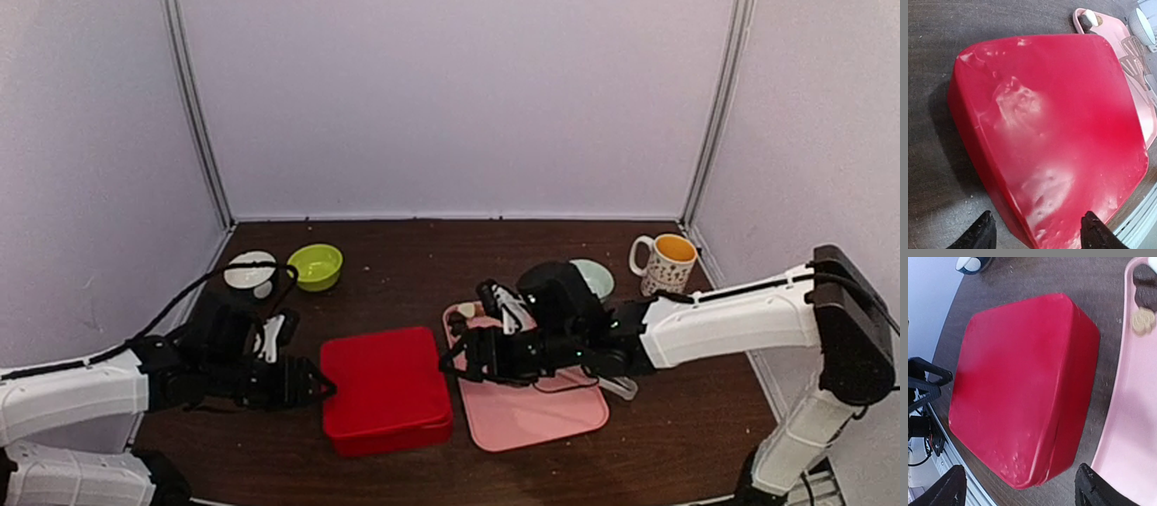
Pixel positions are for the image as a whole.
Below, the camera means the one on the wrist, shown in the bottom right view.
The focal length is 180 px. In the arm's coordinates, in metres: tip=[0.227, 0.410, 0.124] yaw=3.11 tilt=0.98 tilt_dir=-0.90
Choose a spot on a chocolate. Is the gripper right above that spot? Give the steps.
Chocolate: pixel (1148, 289)
Where the gripper would land: (1090, 450)
Gap right in the picture ≈ 0.098 m
Gap up in the picture ≈ 0.146 m
Picture right, in the arm's axes = (cos(yaw), sin(yaw)) = (cos(3.11), sin(3.11)) = (-1.000, 0.032)
Picture up, in the arm's axes = (-sin(yaw), cos(yaw)) = (-0.032, -1.000)
Move = gap right × picture right + gap up × picture up = 0.098 × (-1.000, 0.032) + 0.146 × (-0.032, -1.000) = (-0.103, -0.143) m
Goal = tip + move = (0.227, 0.410) + (-0.103, -0.143) = (0.124, 0.267) m
Distance to move = √((-0.103)² + (-0.143)²) = 0.176 m
Lined up (within 0.02 m)? 0.176 ≥ 0.02, so no
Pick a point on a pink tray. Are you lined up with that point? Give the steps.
Pink tray: pixel (1144, 427)
Where the gripper would land: (1090, 450)
Gap right in the picture ≈ 0.058 m
Gap up in the picture ≈ 0.019 m
Picture right, in the arm's axes = (cos(yaw), sin(yaw)) = (cos(3.11), sin(3.11)) = (-1.000, 0.032)
Picture up, in the arm's axes = (-sin(yaw), cos(yaw)) = (-0.032, -1.000)
Move = gap right × picture right + gap up × picture up = 0.058 × (-1.000, 0.032) + 0.019 × (-0.032, -1.000) = (-0.059, -0.017) m
Goal = tip + move = (0.227, 0.410) + (-0.059, -0.017) = (0.168, 0.393) m
Distance to move = √((-0.059)² + (-0.017)²) = 0.061 m
Lined up (within 0.02 m)? 0.061 ≥ 0.02, so no
